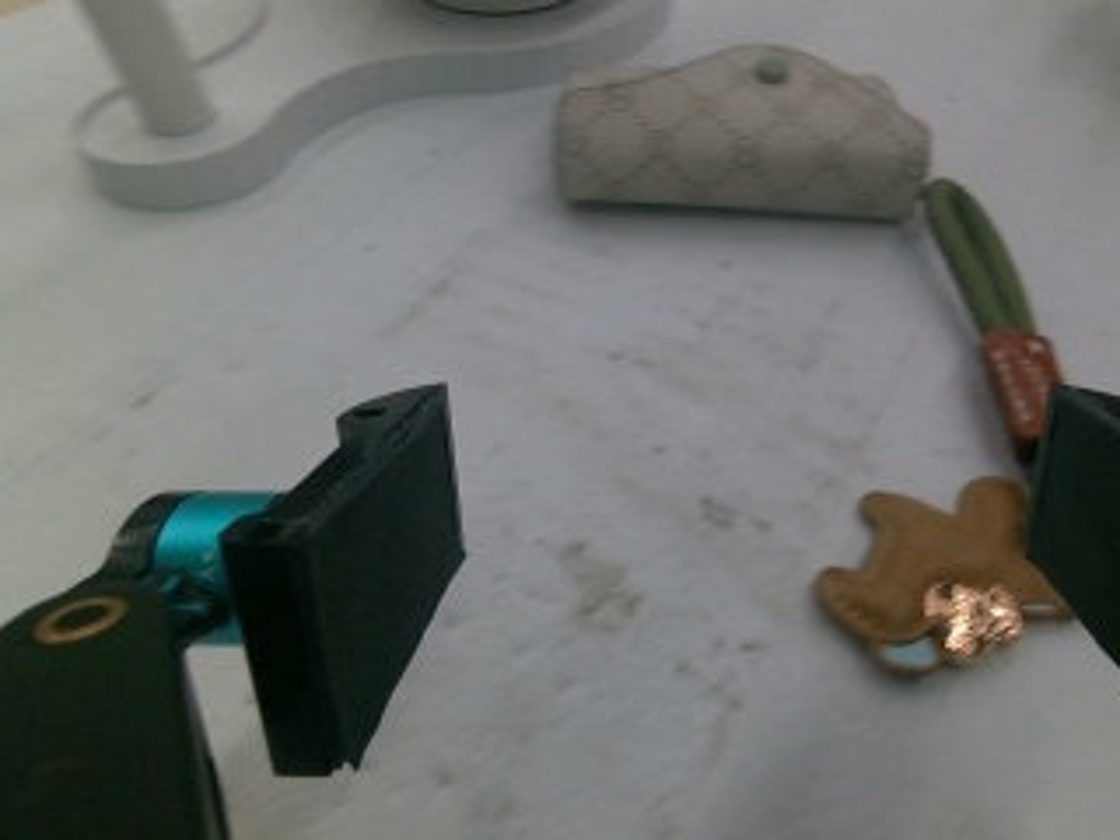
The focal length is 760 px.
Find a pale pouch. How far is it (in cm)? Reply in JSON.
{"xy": [750, 131], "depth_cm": 21.4}
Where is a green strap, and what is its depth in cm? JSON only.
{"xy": [971, 243], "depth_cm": 21.2}
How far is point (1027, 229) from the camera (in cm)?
23.8
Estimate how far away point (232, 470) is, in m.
0.17
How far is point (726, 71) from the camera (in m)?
0.22
